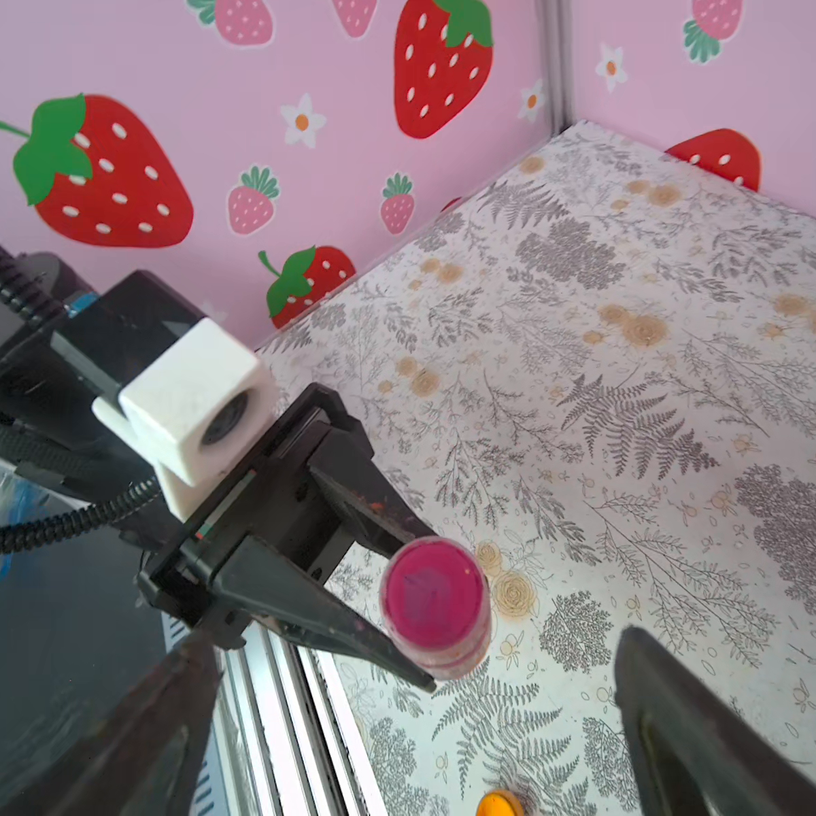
Operator: Along the viewing direction, how far away is the pink jar seen at (431, 587)? Round it.
Robot: ~0.14 m
Operator: gripper aperture needed for the pink jar seen at (431, 587)? Round it.
Robot: ~0.03 m
